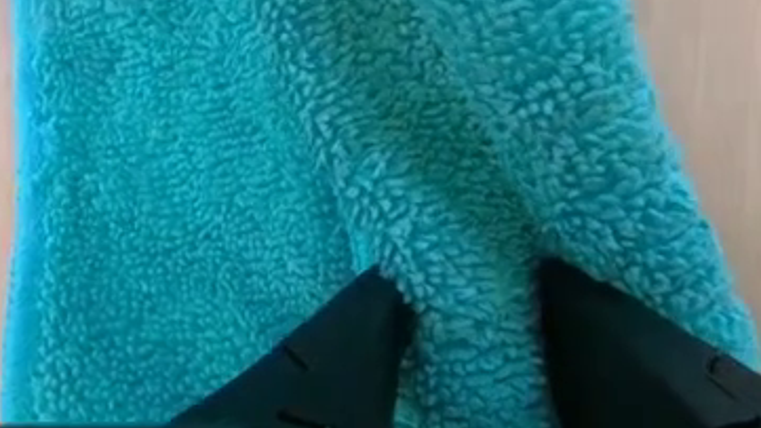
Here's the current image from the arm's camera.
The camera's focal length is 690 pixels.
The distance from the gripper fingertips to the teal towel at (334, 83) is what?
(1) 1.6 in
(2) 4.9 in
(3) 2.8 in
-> 1
